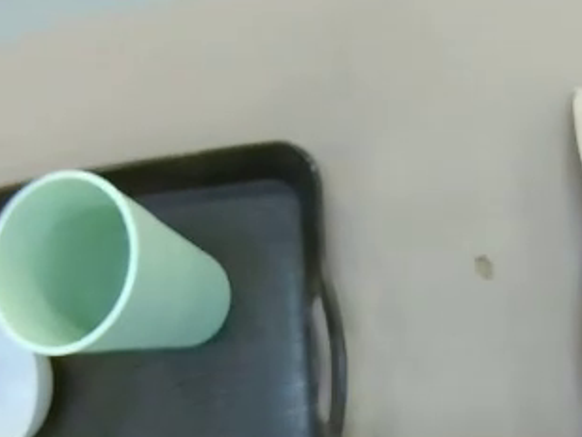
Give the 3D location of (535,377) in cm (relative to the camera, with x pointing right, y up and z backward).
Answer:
(15.5, -9.9, -40.6)

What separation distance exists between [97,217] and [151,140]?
5.55 inches

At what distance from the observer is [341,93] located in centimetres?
46.2

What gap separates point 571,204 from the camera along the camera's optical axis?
42.5cm

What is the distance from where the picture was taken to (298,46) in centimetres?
47.3

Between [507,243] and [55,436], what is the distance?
0.331 metres

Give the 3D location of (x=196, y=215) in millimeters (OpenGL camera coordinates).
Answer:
(-63, 3, -454)

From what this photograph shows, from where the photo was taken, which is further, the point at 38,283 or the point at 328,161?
the point at 328,161

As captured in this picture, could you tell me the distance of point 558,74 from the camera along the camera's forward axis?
446 millimetres

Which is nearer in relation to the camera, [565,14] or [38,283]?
[38,283]

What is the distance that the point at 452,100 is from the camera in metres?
0.452

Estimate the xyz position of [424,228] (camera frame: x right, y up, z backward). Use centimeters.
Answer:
(8.6, -0.6, -43.7)

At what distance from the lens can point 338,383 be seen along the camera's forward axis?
1.368 feet

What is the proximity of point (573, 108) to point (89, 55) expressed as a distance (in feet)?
1.138

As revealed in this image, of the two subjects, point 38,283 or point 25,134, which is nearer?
point 38,283

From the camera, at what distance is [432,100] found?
45.4cm

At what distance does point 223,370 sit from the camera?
0.431 meters

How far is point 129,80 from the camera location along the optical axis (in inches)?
19.09

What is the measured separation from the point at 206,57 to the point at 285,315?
192mm

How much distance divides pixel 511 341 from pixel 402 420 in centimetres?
8.7

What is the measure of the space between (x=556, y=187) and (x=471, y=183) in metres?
0.057
